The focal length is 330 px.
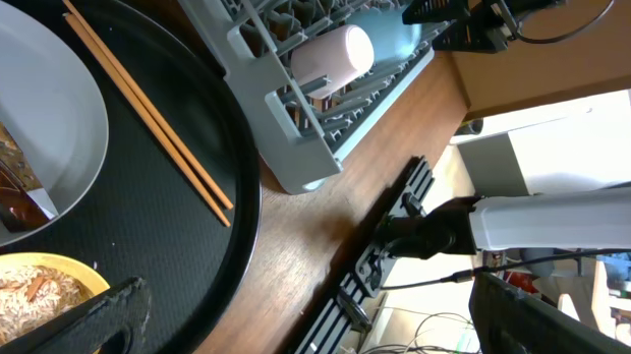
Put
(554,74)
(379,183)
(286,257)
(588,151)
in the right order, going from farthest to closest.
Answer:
(588,151) > (554,74) > (379,183) > (286,257)

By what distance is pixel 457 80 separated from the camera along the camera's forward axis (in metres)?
0.843

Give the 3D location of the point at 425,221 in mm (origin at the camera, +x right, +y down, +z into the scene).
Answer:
(154, 62, 462)

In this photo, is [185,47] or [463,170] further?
[463,170]

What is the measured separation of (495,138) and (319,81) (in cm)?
249.8

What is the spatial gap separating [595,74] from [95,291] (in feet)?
3.061

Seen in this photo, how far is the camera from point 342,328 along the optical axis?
449 mm

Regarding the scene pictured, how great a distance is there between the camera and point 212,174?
362 millimetres

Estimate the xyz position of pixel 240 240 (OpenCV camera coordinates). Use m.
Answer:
(-0.084, 0.072, 0.372)

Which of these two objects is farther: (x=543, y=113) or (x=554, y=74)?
(x=543, y=113)

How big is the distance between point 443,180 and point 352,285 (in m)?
2.192

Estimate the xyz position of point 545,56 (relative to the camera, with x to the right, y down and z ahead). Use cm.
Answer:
(50.3, -26.4, 71.9)

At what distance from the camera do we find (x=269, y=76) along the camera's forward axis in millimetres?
333

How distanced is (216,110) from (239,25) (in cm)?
9.5

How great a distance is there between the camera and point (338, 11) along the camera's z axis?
0.470 metres

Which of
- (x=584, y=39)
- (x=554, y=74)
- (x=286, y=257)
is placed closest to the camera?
(x=286, y=257)

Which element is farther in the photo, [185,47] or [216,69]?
[216,69]

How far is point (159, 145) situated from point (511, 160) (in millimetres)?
2714

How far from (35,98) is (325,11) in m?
0.385

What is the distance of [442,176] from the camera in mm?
2460

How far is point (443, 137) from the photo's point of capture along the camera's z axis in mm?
761

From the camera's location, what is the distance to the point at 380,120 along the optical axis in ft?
1.955

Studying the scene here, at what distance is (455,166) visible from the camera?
8.618ft
